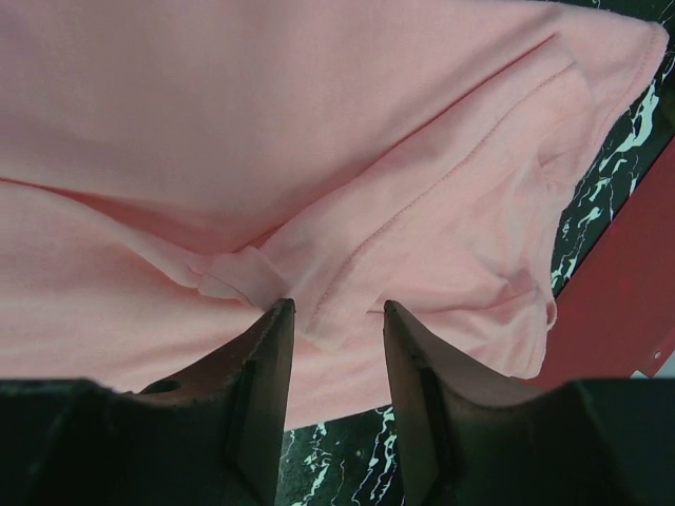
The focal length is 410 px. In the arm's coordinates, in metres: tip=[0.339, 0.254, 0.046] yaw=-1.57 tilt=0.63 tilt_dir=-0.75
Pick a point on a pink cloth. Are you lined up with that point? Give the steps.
Pink cloth: pixel (212, 160)
Where the gripper would land, going straight down: (316, 289)
Offset right in the image: about -0.032 m
Offset up in the image: about 0.052 m
Image right, in the arm's axes = (cos(yaw), sin(yaw)) = (cos(-1.57), sin(-1.57)) = (0.001, -1.000)
Image up, in the arm's axes = (-sin(yaw), cos(yaw)) = (1.000, 0.001)
Move = offset right * image right + offset up * image up = -0.032 * (0.001, -1.000) + 0.052 * (1.000, 0.001) = (0.052, 0.032) m
Goal = tip + move = (0.339, 0.254) + (0.052, 0.032) = (0.391, 0.286) m
Distance to move = sqrt(0.052^2 + 0.032^2) = 0.061 m
Lined up (within 0.02 m)? 0.061 >= 0.02, so no
